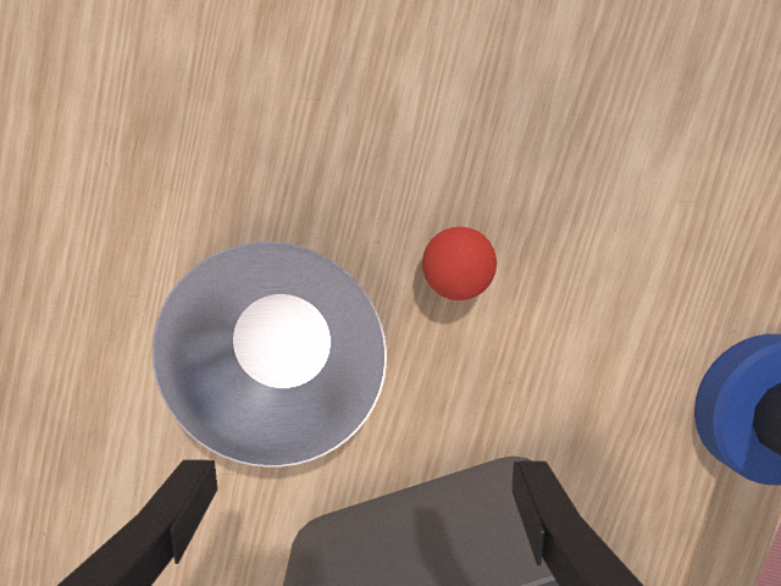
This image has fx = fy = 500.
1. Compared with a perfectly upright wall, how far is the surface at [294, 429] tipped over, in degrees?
Approx. 43°
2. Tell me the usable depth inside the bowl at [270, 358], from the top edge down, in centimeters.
Approx. 3.4 cm
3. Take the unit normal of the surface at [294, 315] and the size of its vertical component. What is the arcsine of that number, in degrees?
Approx. 90°
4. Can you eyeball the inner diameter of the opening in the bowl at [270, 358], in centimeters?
Approx. 11.6 cm
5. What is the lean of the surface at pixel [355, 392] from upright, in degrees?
Approx. 41°
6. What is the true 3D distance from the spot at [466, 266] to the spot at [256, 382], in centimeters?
Approx. 13.9 cm
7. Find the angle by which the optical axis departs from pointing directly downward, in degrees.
Approx. 9°
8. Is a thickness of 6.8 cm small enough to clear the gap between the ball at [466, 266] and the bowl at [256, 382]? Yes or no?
No
